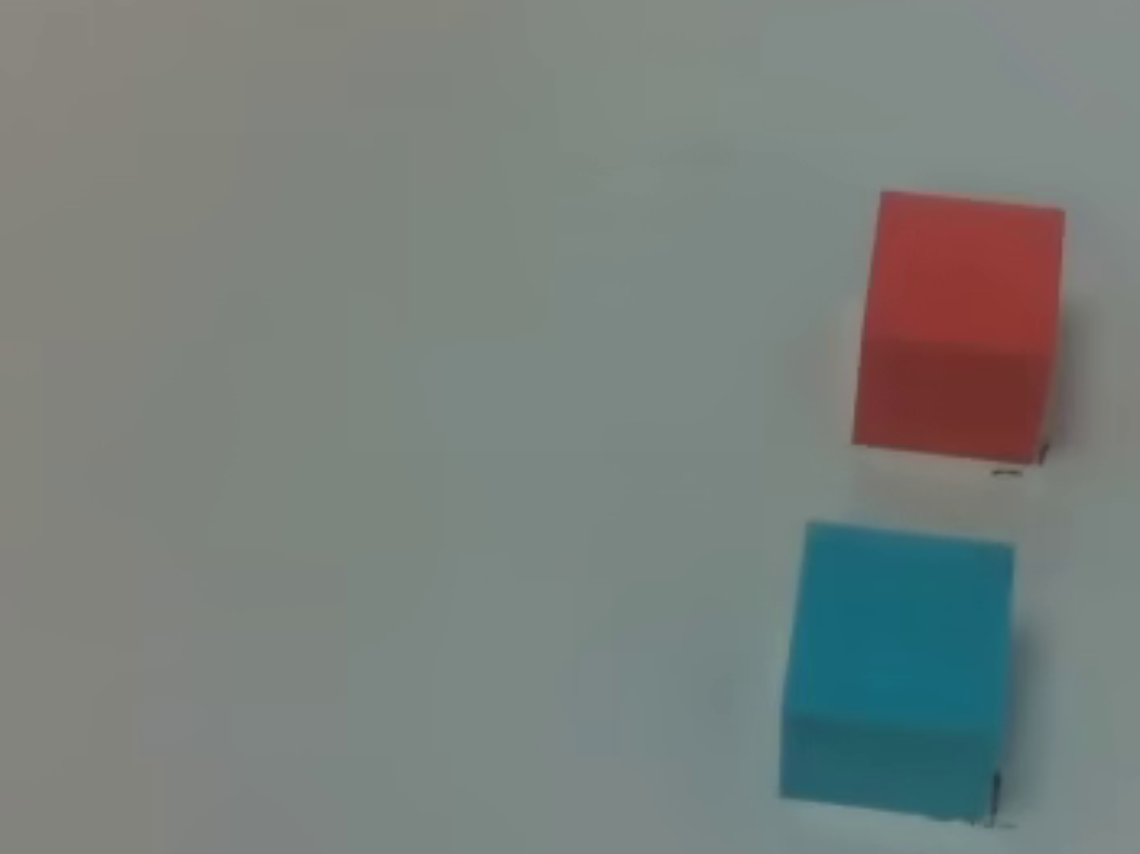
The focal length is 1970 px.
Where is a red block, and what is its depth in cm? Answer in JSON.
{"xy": [962, 303], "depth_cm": 41.3}
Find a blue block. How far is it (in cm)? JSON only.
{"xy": [898, 683], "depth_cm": 36.7}
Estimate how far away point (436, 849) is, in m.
0.387
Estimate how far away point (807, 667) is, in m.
0.368
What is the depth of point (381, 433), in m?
0.442
